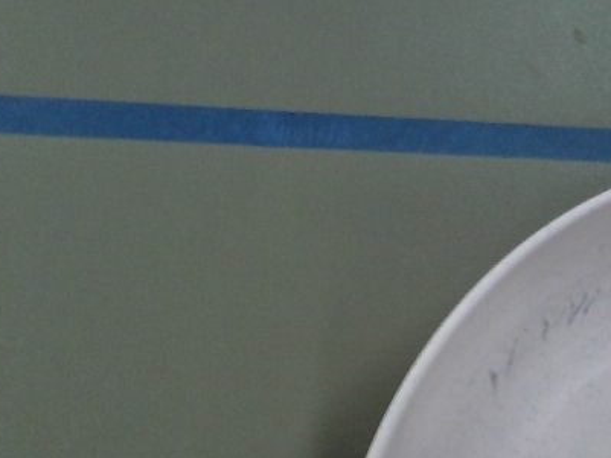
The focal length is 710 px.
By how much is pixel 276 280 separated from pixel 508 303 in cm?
5.7

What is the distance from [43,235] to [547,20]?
0.148 m

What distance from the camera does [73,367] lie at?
169 mm

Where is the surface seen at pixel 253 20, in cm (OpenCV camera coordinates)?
(-1.4, -5.5, 19.3)

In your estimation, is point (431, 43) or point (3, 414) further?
point (431, 43)

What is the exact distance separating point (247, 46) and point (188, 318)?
0.073 m

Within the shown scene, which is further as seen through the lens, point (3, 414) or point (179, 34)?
point (179, 34)

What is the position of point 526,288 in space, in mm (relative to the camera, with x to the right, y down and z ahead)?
(49, 13, 156)

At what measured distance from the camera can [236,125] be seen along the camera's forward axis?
0.186 metres

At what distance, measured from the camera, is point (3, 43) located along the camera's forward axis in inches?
7.29

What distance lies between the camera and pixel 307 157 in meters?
0.186

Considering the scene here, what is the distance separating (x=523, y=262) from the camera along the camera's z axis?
0.150m

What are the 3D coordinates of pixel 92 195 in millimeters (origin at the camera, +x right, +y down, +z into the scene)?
(-52, -8, 178)

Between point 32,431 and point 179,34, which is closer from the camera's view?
point 32,431

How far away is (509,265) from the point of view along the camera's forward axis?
0.149 m

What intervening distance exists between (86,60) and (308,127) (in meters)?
0.059

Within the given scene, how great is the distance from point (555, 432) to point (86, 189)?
0.130 m

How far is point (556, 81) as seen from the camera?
7.79 inches

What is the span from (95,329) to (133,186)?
0.036m

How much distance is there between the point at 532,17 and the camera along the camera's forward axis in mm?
202

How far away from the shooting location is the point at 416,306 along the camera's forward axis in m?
0.180
